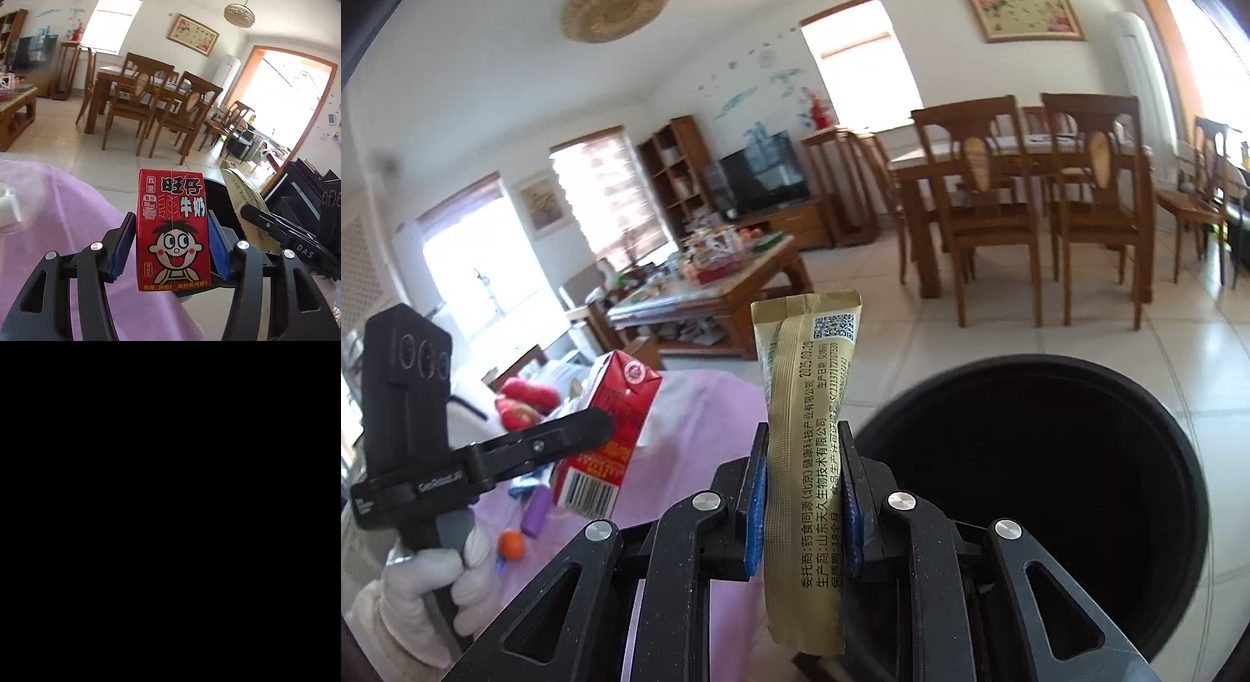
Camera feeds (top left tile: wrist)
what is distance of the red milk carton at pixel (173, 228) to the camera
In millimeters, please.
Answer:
102 millimeters.
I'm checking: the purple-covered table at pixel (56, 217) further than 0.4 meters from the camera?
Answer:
Nope.
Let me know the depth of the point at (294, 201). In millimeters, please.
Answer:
1246 millimeters.
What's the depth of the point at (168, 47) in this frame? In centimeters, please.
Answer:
257.0 centimeters.
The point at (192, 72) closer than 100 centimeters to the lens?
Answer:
Nope.
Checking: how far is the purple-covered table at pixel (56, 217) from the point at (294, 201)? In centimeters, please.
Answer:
177.6 centimeters.
